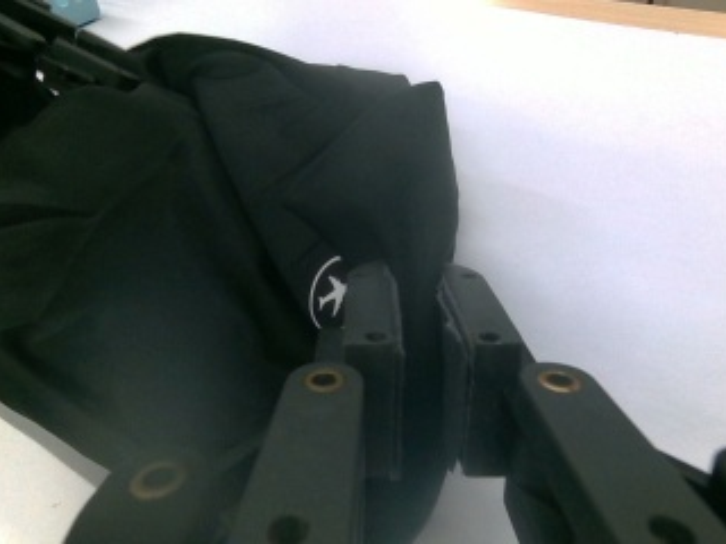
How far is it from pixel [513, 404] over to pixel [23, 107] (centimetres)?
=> 28
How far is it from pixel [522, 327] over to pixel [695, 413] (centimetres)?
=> 5
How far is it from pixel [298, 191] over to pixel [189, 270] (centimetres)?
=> 5
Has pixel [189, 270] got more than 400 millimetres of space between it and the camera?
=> No.
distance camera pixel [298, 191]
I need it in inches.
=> 7
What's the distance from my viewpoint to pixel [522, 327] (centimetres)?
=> 17
